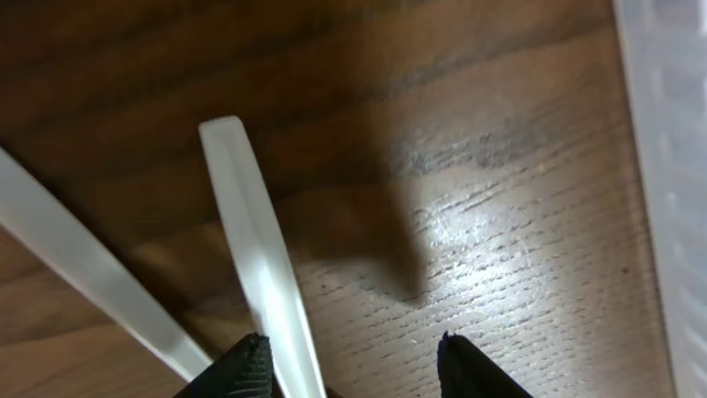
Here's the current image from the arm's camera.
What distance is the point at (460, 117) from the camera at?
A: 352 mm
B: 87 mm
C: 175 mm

B

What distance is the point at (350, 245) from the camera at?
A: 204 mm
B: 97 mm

B

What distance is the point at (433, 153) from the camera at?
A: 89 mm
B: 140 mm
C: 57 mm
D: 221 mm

A

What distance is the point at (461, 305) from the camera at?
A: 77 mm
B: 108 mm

B

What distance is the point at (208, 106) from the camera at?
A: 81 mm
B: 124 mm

A

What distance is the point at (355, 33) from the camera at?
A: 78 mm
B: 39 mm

A

